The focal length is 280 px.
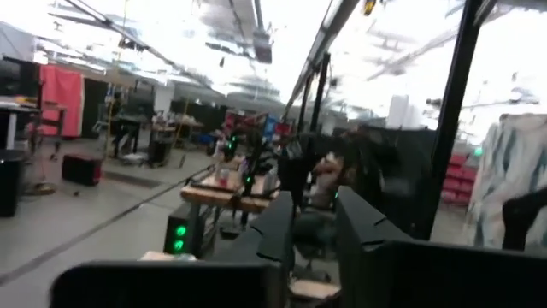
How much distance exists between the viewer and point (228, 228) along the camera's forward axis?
2.723m

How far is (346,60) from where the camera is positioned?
14.718 feet

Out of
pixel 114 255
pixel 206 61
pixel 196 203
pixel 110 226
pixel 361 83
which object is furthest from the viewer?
pixel 206 61

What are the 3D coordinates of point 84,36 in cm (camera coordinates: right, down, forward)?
(-338.5, -212.2, 485.3)

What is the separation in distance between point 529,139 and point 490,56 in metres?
2.044

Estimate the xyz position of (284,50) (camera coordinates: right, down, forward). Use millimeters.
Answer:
(161, -1907, 4972)

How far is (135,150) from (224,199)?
4617mm

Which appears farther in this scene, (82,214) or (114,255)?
(82,214)

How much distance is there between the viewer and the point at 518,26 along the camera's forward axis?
10.005 ft

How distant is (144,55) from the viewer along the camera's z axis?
5.326 meters

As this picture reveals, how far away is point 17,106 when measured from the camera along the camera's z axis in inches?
132.56

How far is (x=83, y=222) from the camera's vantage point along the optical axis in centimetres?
288.3

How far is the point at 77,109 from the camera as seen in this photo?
16.878 feet

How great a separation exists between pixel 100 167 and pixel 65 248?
1.990m

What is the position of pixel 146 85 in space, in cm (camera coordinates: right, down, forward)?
(-252.5, -137.8, 540.9)

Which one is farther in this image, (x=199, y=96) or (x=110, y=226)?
(x=199, y=96)

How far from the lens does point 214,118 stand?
5.552m

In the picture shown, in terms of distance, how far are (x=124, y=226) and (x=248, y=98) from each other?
3.185 meters

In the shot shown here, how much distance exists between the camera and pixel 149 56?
17.513 feet

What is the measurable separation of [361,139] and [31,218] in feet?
11.482

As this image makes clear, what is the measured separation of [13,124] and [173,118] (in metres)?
2.548

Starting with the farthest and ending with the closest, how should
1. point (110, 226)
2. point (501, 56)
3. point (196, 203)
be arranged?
point (501, 56) > point (110, 226) > point (196, 203)

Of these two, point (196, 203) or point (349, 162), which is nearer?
point (349, 162)
